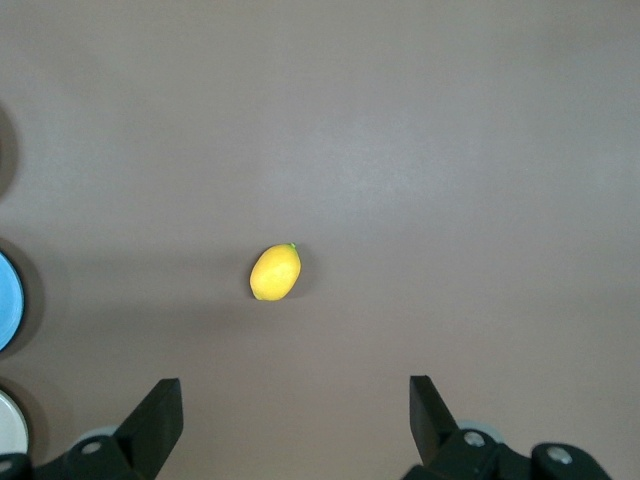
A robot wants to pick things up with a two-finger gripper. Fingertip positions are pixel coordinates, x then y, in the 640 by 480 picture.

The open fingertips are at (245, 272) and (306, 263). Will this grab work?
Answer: Yes

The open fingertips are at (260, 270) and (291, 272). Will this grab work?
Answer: No

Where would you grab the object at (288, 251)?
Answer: [[248, 262], [303, 280]]

